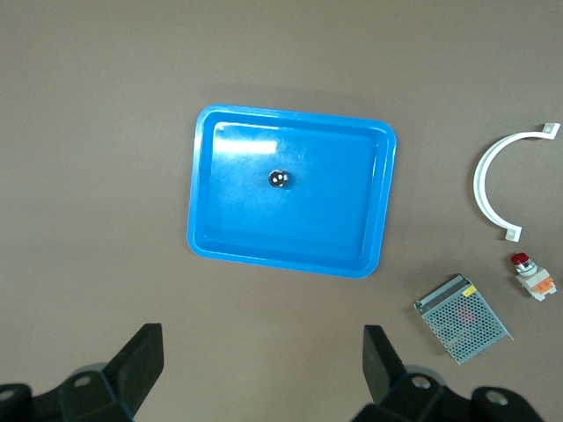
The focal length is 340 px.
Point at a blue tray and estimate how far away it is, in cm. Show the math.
Pixel: (311, 215)
Edge pixels: (192, 177), (387, 202)
Span in pixels = sqrt((387 - 192)^2 + (202 - 177)^2) = 197 px
Real span: about 33.5 cm
Distance from the camera = focal length * real span / span in pixels = 340 * 33.5 / 197 = 57.8 cm
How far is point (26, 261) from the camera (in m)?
0.660
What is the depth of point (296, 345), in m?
0.636
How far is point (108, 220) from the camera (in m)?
0.637
